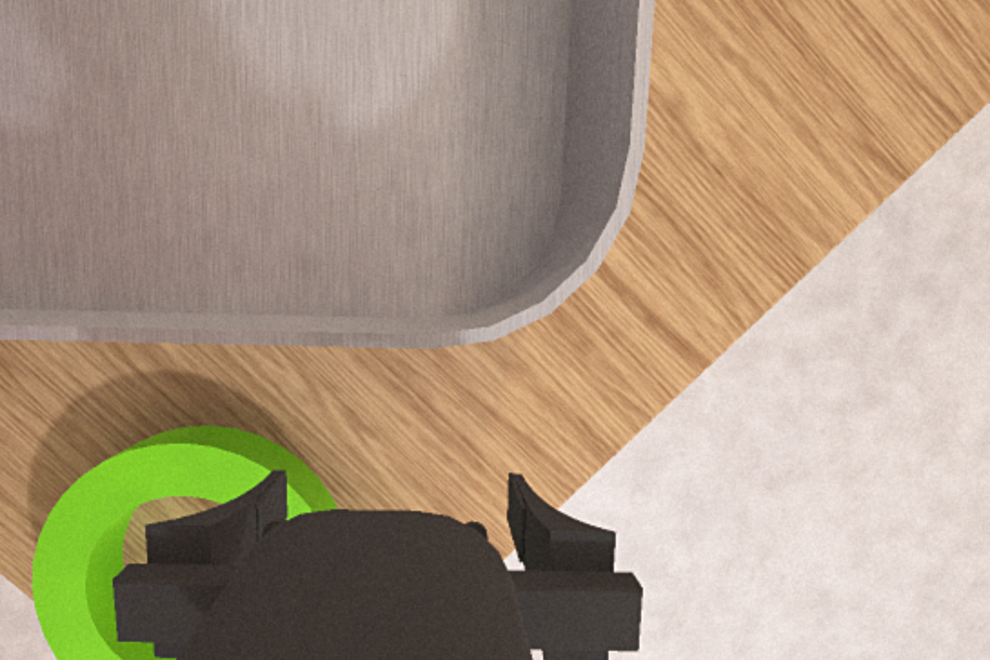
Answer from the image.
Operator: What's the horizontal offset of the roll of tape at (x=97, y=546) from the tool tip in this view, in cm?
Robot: Left: 11.7 cm.
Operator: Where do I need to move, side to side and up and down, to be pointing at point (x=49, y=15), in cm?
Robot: Left: 13.1 cm, up: 15.4 cm.
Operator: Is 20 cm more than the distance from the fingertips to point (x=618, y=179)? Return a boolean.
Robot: True
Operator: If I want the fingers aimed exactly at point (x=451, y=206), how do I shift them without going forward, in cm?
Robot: Right: 1.6 cm, up: 8.6 cm.
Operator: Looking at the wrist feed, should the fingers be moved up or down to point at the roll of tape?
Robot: Down.
